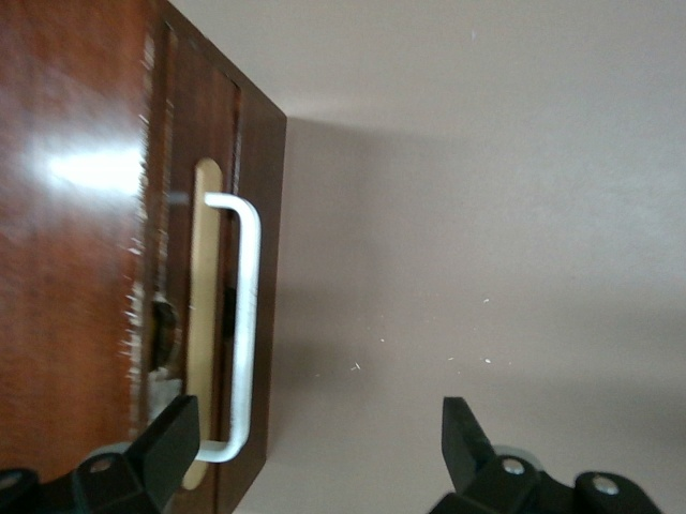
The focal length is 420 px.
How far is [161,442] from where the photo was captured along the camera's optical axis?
0.407 ft

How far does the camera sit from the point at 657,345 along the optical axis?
354 millimetres

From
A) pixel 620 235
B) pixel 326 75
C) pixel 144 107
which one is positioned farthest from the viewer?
pixel 326 75

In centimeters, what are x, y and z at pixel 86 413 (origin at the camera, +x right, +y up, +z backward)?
(-13.0, -7.6, -20.6)

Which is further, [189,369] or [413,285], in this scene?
[413,285]

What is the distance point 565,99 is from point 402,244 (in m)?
0.189

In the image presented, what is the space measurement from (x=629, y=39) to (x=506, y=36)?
9.9cm

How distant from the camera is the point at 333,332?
402 millimetres

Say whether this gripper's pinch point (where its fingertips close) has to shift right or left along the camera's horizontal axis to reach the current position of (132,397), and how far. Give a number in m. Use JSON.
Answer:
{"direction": "left", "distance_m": 0.095}

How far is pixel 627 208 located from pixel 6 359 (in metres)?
0.449

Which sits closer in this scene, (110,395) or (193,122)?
(110,395)

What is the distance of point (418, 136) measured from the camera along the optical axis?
0.379m

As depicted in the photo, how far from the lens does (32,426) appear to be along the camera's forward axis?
211 millimetres

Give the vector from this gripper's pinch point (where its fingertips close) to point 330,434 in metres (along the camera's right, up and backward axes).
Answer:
(-0.005, -0.108, -0.243)

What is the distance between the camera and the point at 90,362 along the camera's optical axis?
8.03 inches

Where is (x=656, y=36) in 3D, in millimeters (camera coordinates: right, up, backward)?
(258, 187, -343)

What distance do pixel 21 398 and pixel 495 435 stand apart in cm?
35.9

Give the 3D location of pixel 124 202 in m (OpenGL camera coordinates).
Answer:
(-0.105, 0.028, -0.196)

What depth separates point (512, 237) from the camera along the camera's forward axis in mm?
370

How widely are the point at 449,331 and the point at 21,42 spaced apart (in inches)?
14.00

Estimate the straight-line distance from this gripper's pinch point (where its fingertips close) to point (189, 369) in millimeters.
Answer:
117

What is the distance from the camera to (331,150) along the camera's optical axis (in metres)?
0.393

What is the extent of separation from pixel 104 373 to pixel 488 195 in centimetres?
32.0

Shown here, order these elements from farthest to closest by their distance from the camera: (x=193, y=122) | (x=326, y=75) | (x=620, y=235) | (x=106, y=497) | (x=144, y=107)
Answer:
(x=326, y=75), (x=620, y=235), (x=193, y=122), (x=144, y=107), (x=106, y=497)

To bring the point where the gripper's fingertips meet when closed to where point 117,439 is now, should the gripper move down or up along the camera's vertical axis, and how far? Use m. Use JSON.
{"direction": "down", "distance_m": 0.026}

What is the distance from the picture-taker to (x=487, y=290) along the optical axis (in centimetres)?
37.6

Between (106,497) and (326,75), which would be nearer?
(106,497)
